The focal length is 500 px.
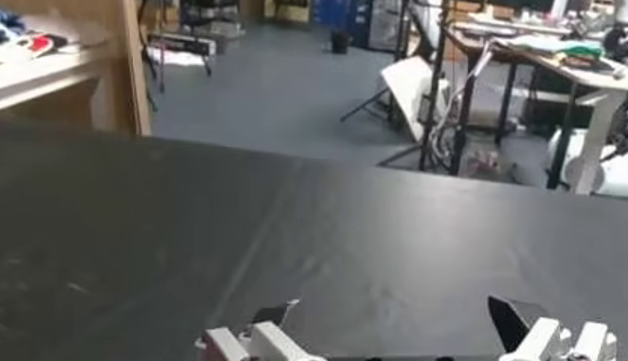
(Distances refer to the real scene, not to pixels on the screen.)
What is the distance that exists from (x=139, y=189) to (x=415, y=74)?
3.03 m

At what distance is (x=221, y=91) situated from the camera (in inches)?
155.77

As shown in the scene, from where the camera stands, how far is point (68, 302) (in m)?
0.37

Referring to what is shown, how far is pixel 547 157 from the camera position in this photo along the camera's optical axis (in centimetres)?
287.0

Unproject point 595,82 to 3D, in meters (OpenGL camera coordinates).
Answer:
(0.796, 0.279, -1.322)

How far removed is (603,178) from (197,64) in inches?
139.57

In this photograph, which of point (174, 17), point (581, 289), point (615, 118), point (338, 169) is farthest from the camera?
point (174, 17)

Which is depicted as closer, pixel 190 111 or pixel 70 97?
pixel 70 97

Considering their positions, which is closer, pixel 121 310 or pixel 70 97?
pixel 121 310

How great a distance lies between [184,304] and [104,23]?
1313 millimetres

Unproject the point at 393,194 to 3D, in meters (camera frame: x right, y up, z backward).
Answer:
(0.091, -0.015, -0.557)

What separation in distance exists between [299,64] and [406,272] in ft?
15.85

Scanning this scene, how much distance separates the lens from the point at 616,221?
20.55 inches

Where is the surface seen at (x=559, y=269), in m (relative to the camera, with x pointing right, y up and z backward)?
(0.225, -0.082, -0.429)

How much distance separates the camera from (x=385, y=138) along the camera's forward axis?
320.6 centimetres

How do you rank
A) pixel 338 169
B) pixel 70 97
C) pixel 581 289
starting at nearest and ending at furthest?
1. pixel 581 289
2. pixel 338 169
3. pixel 70 97

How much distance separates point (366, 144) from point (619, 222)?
2.59 meters

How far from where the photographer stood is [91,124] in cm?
128.2

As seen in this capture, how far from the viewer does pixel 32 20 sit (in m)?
1.16

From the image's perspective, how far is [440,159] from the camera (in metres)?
2.53

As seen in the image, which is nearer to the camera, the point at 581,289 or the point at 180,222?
the point at 581,289

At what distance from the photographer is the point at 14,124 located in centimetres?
67.7

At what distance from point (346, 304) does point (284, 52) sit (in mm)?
5415
